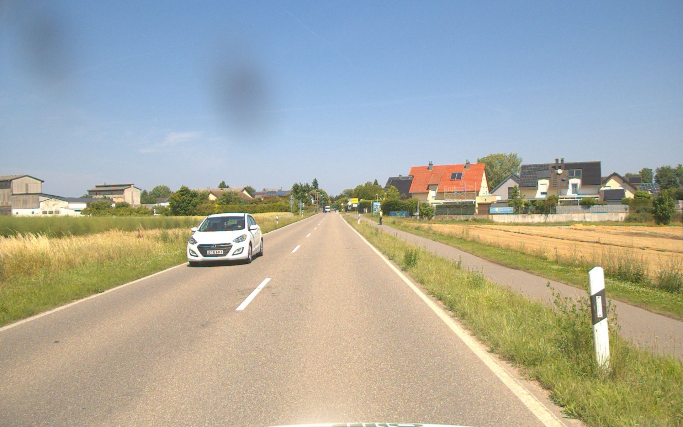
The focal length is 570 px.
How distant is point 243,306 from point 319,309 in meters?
1.24

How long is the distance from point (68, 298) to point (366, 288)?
5.45 m

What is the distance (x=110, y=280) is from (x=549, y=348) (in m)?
10.0

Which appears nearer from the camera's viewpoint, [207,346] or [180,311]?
[207,346]

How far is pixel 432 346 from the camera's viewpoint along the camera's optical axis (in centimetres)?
654

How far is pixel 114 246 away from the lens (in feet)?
61.0

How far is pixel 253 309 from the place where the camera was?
8.69 m

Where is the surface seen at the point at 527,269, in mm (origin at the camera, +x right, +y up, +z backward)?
(5932, -1854, -18890)

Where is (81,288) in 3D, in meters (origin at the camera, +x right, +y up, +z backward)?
(-5.15, -1.44, -11.14)

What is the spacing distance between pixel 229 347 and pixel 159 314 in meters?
2.76

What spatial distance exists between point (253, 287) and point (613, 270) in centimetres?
1074

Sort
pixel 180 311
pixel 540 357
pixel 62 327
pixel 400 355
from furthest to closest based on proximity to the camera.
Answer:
pixel 180 311 → pixel 62 327 → pixel 400 355 → pixel 540 357

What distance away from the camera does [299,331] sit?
7171mm

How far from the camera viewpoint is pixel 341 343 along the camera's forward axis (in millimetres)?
6623

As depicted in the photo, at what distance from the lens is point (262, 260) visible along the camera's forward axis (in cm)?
1763

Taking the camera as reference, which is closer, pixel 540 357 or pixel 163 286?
pixel 540 357

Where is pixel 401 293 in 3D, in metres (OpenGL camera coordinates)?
(1.01, -1.46, -10.60)

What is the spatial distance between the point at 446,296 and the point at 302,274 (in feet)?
15.6

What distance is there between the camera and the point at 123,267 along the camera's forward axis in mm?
14230

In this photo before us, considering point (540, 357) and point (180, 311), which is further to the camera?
point (180, 311)

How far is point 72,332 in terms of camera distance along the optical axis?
7.42 metres

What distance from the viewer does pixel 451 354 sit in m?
6.06

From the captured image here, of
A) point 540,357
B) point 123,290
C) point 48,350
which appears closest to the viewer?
point 540,357
